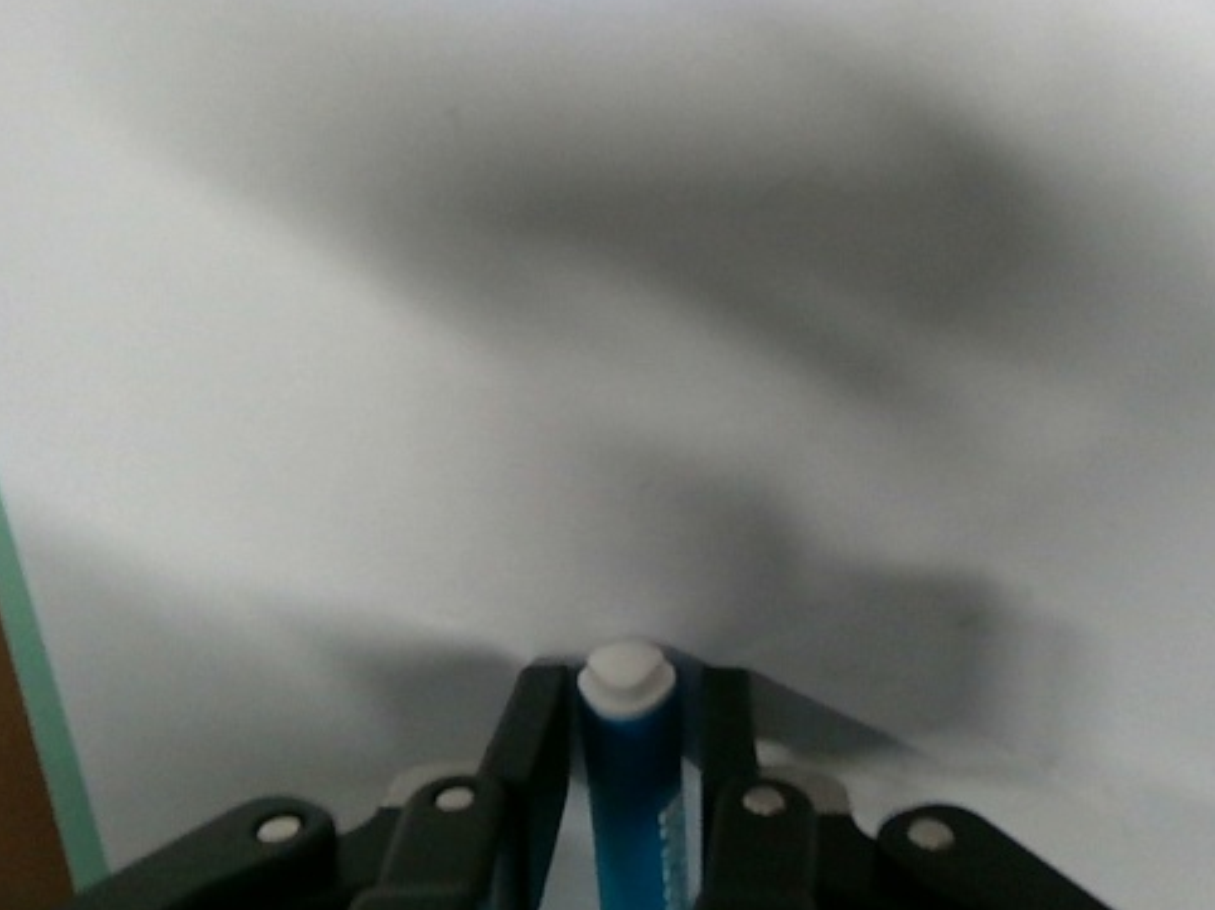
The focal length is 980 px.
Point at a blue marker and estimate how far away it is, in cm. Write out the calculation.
Location: (633, 815)
Edge pixels: (592, 811), (685, 807)
Span in the image = sqrt((685 - 592)^2 + (811 - 807)^2) = 93 px
Physical span: about 1.5 cm
Depth = focal length * physical span / span in the image = 980 * 1.5 / 93 = 15.8 cm
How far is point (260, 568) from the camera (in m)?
0.16
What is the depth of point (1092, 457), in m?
0.14
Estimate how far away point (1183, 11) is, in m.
0.12
